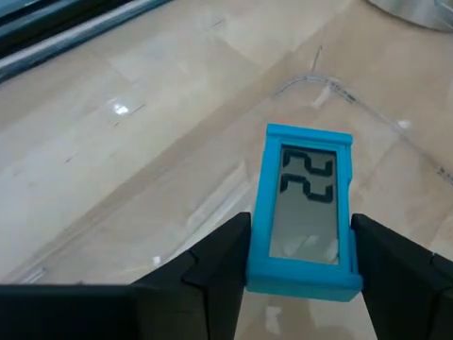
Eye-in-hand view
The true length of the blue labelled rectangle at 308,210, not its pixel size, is 2.4 in.
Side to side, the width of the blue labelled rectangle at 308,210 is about 1.2 in.
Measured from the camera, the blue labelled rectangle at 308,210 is 4.0 in away.
